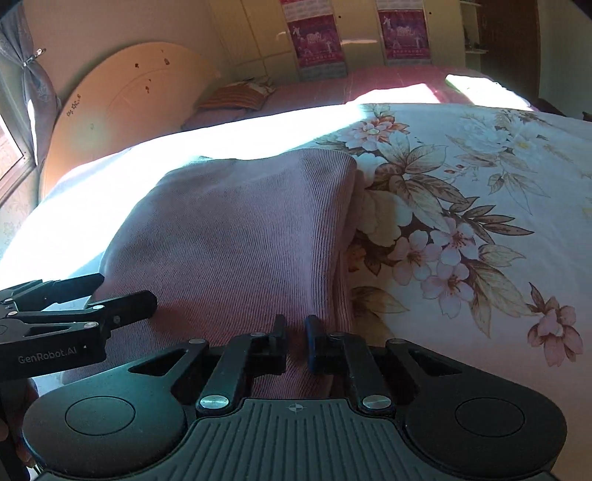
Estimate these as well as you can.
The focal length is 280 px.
> Would you say the spot at pixel column 231, row 34 sits under 400 centimetres away from the camera? (Y/N)
Y.
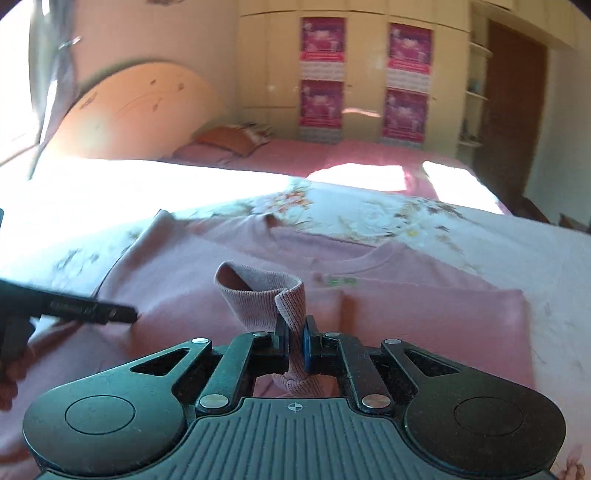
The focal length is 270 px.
> Would you say the spot at pixel column 494, row 235 sits under 20 centimetres away from the camera? (Y/N)
N.
